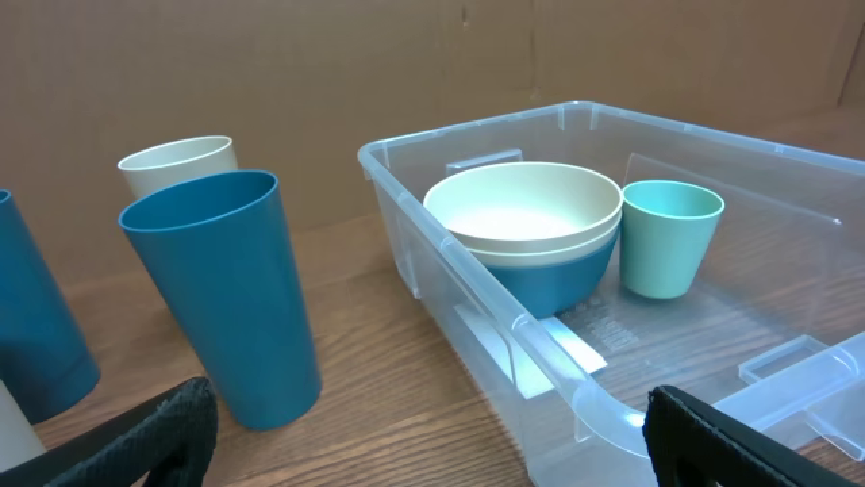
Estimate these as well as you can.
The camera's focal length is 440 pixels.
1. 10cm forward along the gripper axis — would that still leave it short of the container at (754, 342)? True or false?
true
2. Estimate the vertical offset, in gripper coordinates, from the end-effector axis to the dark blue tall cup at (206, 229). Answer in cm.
down by 2.1
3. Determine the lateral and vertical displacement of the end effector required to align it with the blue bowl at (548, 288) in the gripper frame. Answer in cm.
right by 8.8; down by 10.8
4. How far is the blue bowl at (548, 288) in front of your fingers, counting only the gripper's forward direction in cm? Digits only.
22.0
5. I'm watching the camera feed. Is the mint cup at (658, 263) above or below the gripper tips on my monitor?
above
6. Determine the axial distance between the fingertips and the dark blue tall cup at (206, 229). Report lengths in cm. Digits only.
13.8
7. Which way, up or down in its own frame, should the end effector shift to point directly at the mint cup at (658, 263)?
down
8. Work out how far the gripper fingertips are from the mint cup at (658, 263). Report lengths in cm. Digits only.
31.8
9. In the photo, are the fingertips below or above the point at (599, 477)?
above
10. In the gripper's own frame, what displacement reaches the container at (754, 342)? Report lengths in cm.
right by 24.4; down by 14.0; forward by 19.4
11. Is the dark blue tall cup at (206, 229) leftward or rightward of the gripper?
left
